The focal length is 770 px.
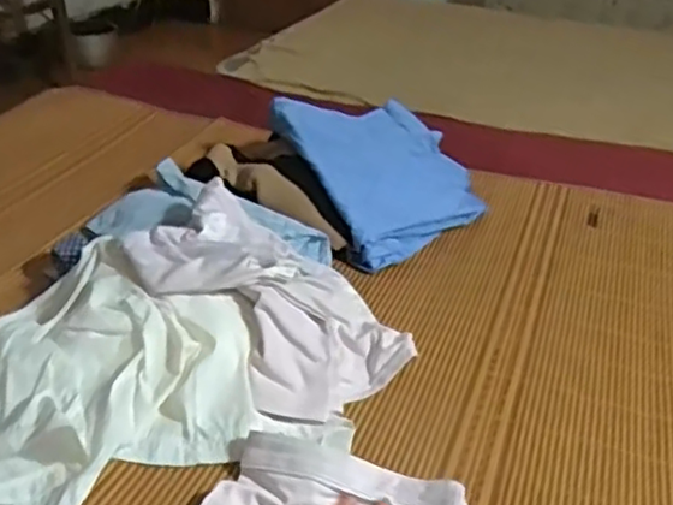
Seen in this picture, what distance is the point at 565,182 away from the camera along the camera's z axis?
1157mm

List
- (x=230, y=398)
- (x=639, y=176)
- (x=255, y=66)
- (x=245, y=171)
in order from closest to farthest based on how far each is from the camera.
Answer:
(x=230, y=398) → (x=245, y=171) → (x=639, y=176) → (x=255, y=66)

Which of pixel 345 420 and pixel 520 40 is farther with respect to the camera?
pixel 520 40

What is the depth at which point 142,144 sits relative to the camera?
1.187 metres

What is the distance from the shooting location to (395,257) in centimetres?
95.3

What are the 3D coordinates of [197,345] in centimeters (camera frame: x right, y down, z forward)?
(-12.2, 8.2, 68.7)

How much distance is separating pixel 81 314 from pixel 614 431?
19.58 inches

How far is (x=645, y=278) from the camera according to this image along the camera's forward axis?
954mm

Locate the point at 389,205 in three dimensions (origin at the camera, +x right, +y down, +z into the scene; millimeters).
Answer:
(68, -60, 978)

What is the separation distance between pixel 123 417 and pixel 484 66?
4.263 ft

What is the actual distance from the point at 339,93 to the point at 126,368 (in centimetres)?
98.4

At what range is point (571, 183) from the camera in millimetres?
1154

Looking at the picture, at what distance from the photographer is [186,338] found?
0.689 metres

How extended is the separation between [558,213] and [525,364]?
359mm

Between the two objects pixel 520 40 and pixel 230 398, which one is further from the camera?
pixel 520 40

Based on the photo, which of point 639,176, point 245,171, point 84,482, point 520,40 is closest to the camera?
point 84,482

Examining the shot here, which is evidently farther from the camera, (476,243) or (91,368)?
(476,243)

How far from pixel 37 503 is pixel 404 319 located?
40.8 centimetres

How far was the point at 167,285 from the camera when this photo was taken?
2.357ft

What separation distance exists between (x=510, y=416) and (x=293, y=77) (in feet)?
3.445

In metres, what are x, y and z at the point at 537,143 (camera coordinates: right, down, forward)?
(0.336, -0.182, 1.280)

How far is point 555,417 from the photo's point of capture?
0.718 meters

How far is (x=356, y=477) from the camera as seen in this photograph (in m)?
0.613
